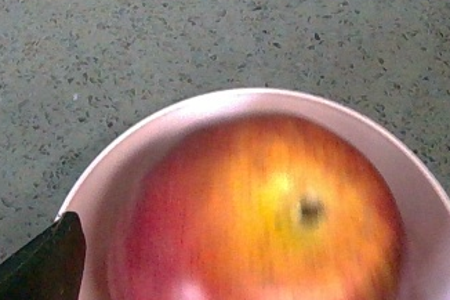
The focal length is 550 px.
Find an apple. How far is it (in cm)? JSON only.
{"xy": [256, 249], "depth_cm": 11.8}
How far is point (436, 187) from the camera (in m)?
0.150
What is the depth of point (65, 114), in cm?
23.4
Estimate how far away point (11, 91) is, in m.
0.242
